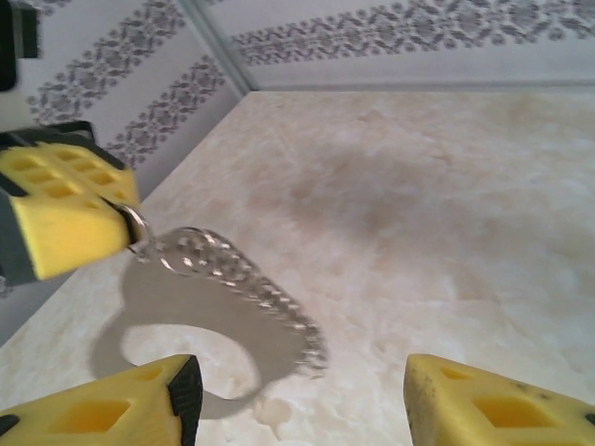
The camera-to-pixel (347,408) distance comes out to 0.306 m.
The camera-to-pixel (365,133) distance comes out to 0.532 m.
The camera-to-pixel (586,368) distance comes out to 0.248 m.
